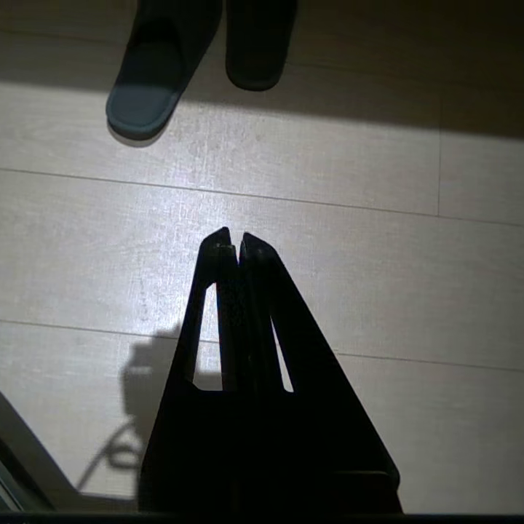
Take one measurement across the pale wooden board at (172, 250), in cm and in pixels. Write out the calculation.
Real size: about 18.2 cm
Opposite edges: (164, 329), (179, 189)
Size in the image = sqrt((179 - 164)^2 + (329 - 189)^2) = 141 px
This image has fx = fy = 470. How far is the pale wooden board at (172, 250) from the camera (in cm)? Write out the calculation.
Distance = focal length * real size / size in the image = 470 * 18.2 / 141 = 60.7 cm
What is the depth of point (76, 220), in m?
0.607
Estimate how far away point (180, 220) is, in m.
0.612
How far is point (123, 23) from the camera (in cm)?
64.3
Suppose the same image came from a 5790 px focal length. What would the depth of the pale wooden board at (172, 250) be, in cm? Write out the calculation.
Distance = focal length * real size / size in the image = 5790 * 18.2 / 141 = 747.4 cm
